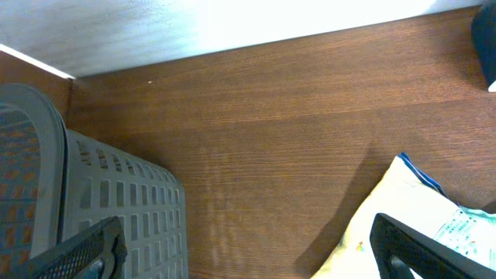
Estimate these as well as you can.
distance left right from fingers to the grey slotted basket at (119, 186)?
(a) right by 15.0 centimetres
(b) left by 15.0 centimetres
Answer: b
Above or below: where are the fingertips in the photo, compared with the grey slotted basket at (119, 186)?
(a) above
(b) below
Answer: b
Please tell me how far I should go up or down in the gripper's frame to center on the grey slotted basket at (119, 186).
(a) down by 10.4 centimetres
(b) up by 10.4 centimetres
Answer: a
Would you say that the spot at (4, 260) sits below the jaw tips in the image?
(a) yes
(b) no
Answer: a
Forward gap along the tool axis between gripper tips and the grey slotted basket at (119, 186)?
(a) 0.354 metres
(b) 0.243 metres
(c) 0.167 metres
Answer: c
